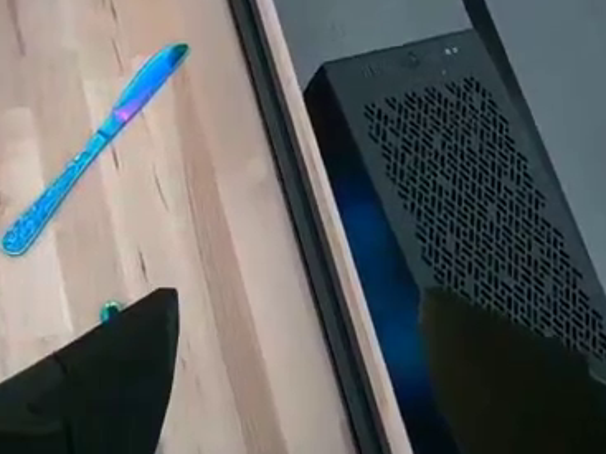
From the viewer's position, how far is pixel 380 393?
0.415 metres

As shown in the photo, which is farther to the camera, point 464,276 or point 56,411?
point 464,276

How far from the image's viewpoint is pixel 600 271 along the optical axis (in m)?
1.423

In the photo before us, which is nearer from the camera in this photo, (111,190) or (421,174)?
(111,190)

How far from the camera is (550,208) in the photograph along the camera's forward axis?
0.708 m

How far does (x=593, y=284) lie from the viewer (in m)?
0.696

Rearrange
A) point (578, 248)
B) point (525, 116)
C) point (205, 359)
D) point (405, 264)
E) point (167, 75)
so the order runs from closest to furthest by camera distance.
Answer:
1. point (205, 359)
2. point (167, 75)
3. point (405, 264)
4. point (578, 248)
5. point (525, 116)

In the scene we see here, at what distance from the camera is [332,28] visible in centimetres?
138.4

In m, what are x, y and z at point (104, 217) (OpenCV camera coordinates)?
(-0.153, -0.008, 0.396)

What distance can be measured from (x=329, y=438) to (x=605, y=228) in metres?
1.308

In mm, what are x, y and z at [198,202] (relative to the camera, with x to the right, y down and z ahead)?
(-84, -20, 422)

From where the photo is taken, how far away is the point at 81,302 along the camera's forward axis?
377 millimetres

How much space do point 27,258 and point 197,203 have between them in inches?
5.25

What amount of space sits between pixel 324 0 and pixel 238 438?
1.259 meters

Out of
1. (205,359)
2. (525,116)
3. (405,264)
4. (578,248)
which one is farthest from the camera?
(525,116)

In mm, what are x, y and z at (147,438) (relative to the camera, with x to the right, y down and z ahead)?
(-24, 33, 82)

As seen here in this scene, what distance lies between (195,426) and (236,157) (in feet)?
0.693

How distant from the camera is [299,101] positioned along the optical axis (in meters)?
0.471

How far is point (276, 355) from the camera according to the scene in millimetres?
410

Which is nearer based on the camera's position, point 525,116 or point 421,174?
point 421,174

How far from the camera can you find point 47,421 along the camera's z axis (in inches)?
2.12

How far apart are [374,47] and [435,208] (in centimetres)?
87.1

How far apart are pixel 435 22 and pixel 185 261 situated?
4.289 feet
